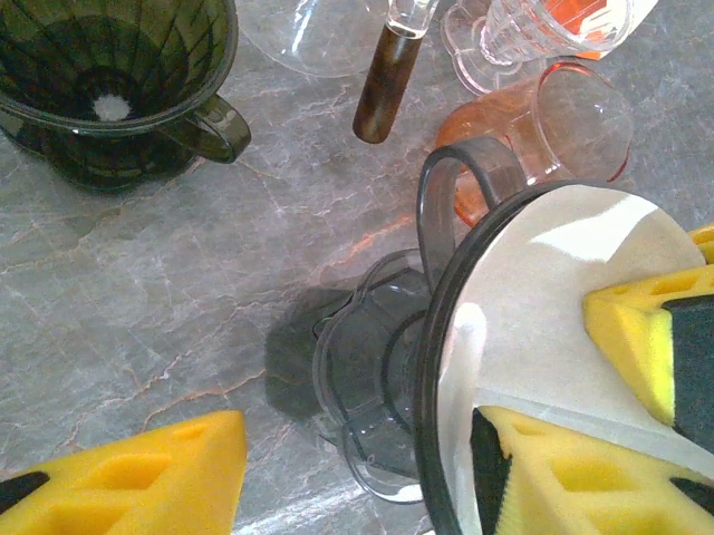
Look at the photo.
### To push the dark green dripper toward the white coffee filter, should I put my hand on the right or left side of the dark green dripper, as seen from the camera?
left

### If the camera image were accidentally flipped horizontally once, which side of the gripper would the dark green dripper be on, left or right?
right

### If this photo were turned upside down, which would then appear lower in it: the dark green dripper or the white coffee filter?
the dark green dripper

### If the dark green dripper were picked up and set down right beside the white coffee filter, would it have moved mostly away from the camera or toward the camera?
toward the camera

